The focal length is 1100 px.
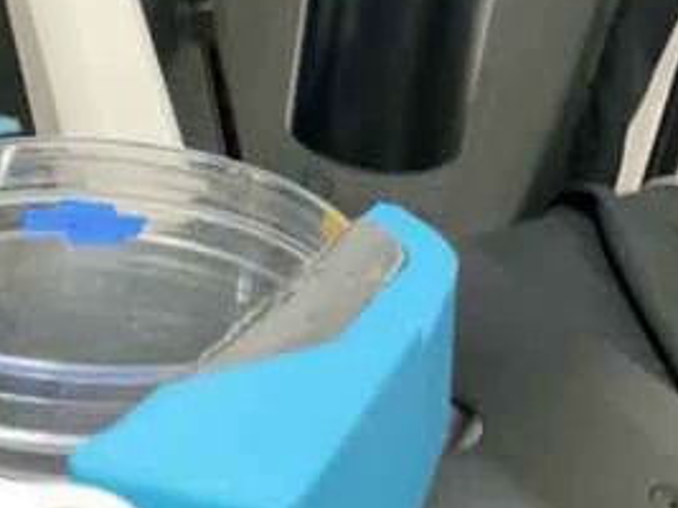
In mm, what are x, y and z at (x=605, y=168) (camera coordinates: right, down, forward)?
(289, -92, 1180)

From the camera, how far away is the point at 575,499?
294mm

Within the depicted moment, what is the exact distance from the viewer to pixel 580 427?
31.8cm

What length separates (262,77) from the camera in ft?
3.02

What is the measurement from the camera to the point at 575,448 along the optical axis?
0.31 metres

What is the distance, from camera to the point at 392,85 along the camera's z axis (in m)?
0.24

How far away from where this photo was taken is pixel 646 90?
44.85 inches

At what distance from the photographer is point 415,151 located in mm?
252

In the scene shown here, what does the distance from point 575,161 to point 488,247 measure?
1.245 ft

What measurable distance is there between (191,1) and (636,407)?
43.2cm

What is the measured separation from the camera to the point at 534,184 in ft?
3.82

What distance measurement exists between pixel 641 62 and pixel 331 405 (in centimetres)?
109.0

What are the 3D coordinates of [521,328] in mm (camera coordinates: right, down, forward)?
(58, 24, 355)

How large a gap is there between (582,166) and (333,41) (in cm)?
98.6

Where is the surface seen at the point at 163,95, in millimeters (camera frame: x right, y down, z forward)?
(-63, -58, 402)

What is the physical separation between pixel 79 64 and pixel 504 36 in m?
0.69

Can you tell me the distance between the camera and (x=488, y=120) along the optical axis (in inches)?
41.60

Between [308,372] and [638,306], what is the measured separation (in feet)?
2.43
